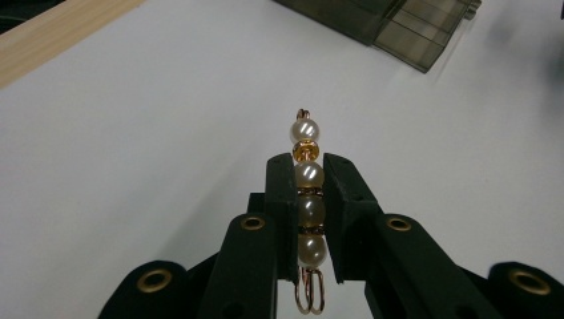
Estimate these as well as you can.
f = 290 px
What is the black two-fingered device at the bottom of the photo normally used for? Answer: Gripping and holding objects
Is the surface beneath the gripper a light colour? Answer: Yes, the surface beneath the gripper is white or pale grey.
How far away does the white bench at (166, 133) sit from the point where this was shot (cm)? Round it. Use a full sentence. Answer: By my estimate, the white bench at (166, 133) is 23 cm from the camera.
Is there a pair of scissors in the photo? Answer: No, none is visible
